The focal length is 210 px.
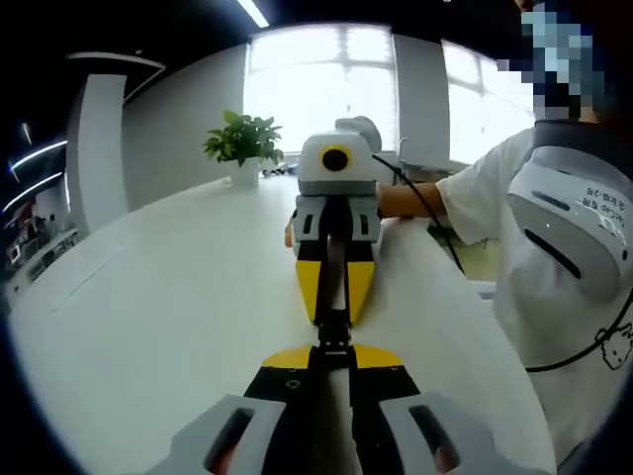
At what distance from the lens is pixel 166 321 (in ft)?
0.489

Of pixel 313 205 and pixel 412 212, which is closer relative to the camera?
pixel 313 205

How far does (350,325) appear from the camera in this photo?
0.514 feet

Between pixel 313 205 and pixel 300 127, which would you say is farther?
pixel 300 127

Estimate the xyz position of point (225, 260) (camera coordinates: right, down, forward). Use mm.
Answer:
(-135, 14, 255)

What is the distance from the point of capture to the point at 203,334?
0.466ft

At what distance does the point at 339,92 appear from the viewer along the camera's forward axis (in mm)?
1813

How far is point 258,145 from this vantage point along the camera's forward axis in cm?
78.7

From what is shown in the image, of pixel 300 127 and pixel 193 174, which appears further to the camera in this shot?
pixel 193 174

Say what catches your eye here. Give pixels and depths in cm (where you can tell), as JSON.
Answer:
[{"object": "potted green plant", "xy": [242, 149], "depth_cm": 76.1}, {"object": "white pillar", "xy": [99, 139]}, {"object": "wide white tabletop", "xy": [167, 298], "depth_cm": 17.9}]

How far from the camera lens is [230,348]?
0.133 m

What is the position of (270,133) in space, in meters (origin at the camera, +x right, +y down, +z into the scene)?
(-0.253, -0.528, 0.819)

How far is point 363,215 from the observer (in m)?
0.216

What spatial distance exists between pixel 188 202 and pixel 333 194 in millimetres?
711

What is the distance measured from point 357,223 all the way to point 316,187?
0.204 feet

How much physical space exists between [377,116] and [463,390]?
95.86 inches

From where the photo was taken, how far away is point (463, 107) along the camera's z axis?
1.682 m

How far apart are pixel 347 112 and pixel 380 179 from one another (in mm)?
842
